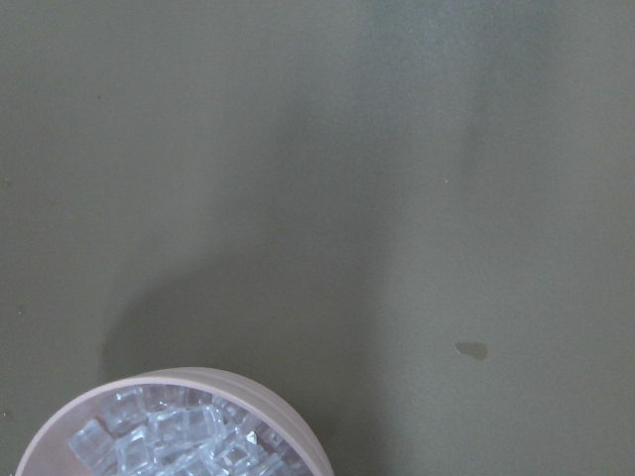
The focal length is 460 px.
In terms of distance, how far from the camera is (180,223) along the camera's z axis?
13.48 inches

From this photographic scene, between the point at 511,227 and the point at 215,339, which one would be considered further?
the point at 215,339

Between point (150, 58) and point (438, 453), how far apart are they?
0.35m

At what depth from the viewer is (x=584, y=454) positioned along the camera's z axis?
0.31m

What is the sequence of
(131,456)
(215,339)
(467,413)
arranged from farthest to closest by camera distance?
(215,339) > (467,413) > (131,456)

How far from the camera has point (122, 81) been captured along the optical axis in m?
0.34

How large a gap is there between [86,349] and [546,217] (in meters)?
0.35

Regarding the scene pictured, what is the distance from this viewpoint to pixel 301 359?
33.5 cm

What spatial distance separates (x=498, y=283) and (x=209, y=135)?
229 mm

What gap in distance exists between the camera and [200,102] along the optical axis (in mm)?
334

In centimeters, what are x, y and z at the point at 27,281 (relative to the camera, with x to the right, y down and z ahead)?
(-23.2, 3.5, 36.4)

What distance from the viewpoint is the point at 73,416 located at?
273 mm

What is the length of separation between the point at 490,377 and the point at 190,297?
8.76 inches

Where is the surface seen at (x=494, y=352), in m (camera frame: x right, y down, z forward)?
(0.121, 0.080, 0.315)

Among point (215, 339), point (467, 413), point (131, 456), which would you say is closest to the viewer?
point (131, 456)

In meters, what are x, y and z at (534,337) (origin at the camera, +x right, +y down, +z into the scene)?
(0.146, 0.069, 0.311)

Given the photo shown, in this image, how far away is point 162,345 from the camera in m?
0.35

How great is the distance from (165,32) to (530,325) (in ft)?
1.09

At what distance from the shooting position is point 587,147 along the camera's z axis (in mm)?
299

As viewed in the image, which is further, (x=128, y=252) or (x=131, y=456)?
(x=128, y=252)

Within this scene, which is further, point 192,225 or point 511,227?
point 192,225

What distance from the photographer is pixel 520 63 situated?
302 mm

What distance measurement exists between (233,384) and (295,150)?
16.2 cm
